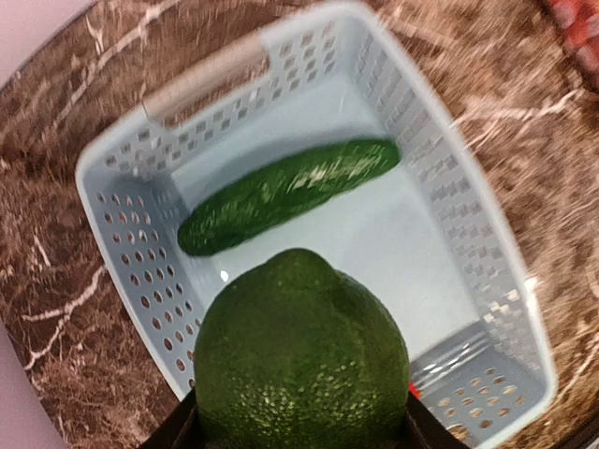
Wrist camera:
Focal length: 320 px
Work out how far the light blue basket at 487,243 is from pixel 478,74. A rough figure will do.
7 inches
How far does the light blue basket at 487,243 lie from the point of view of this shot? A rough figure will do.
7 inches
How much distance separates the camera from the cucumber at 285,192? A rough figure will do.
8 inches
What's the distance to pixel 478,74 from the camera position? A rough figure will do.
9 inches
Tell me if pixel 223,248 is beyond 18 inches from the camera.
no
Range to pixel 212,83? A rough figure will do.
7 inches
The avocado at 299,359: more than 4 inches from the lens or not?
no
